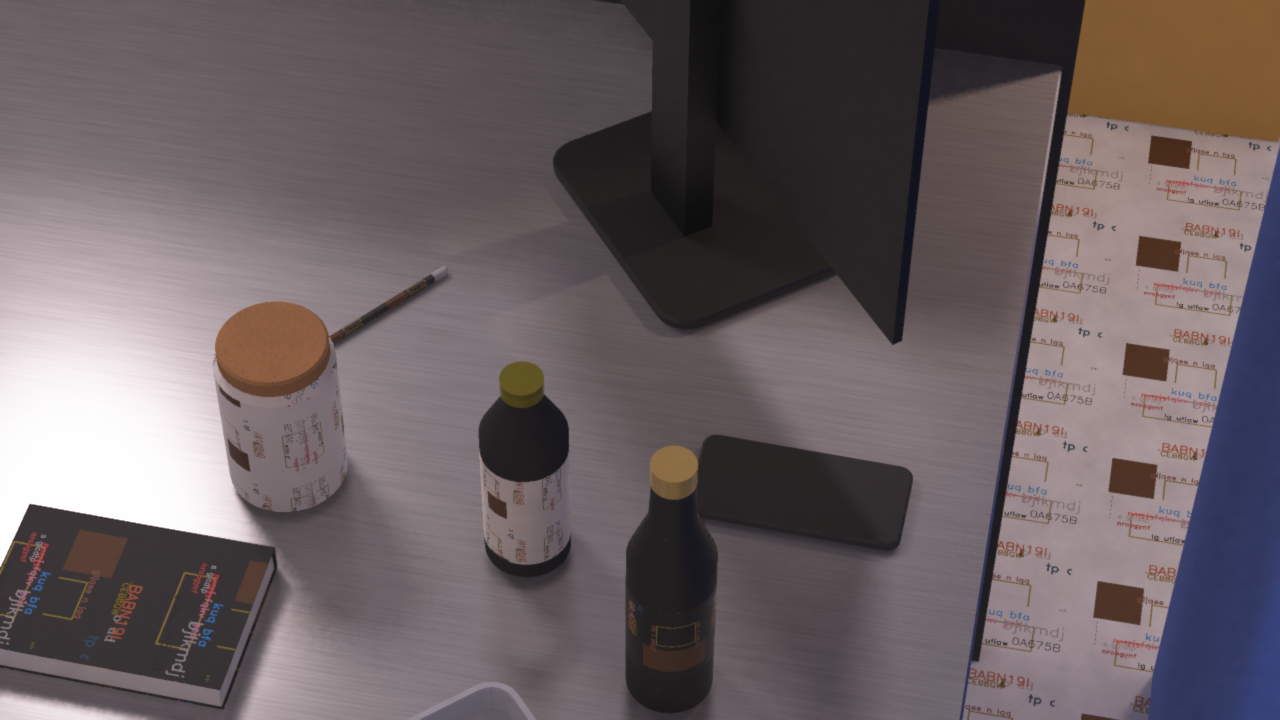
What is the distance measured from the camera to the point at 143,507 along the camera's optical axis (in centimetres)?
207.7

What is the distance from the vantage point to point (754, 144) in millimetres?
2119

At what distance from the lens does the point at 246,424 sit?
200.0 centimetres

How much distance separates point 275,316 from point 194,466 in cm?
15.9

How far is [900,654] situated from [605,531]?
0.757 feet

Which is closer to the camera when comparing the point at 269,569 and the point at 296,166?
the point at 269,569

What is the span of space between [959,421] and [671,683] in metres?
0.339

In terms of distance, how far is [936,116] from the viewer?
2.348m

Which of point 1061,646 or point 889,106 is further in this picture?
point 1061,646

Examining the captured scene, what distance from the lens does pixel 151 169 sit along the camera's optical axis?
2303mm

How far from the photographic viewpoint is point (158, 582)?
2003 mm

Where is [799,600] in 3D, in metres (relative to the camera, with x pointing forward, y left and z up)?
(2.026, -0.112, -0.169)

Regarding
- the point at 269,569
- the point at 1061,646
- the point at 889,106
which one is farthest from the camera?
the point at 1061,646

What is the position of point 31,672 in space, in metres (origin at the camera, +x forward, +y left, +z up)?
(1.980, 0.417, -0.214)

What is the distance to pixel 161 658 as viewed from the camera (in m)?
1.961

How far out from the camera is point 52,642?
1969 mm

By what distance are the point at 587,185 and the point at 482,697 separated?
498 millimetres
